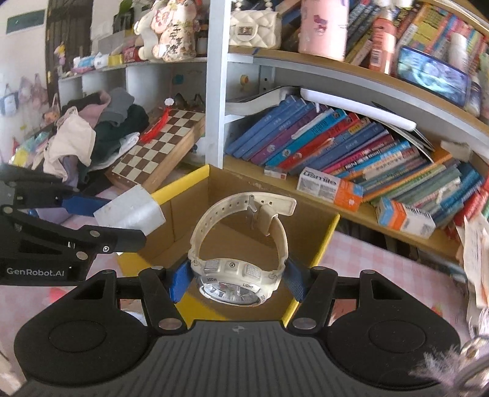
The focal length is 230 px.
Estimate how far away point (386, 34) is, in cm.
24.7
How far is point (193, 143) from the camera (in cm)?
55.9
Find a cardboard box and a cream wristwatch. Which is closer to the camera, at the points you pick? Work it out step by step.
Cardboard box: pixel (394, 215), depth ≈ 39.1 cm
Cream wristwatch: pixel (225, 280), depth ≈ 11.3 cm
Comparison: 11.3 < 39.1
Closer to the camera: cream wristwatch
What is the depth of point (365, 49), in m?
0.322
